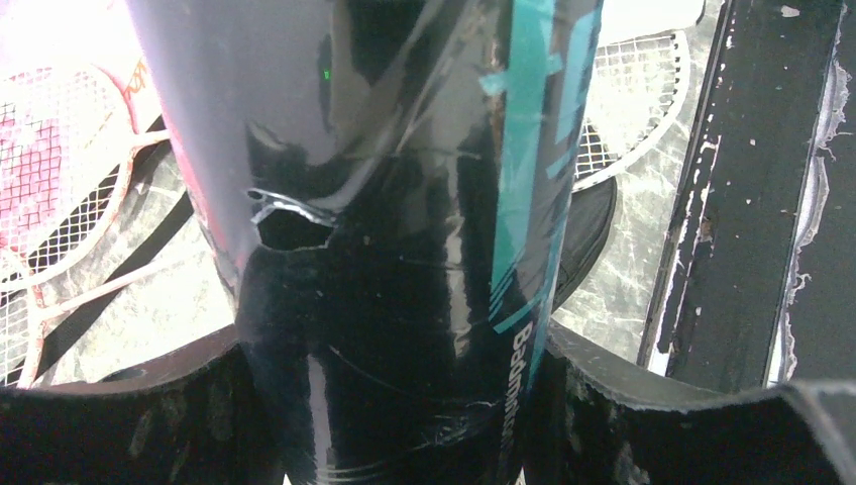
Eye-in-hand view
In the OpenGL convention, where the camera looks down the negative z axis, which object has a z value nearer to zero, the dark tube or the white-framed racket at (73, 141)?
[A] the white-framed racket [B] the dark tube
[B]
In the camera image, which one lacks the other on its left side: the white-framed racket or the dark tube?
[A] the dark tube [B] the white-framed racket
[B]
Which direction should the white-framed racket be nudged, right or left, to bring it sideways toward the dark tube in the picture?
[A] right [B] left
[A]
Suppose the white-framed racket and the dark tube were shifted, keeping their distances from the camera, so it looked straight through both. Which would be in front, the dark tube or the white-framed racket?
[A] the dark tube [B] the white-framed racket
[A]
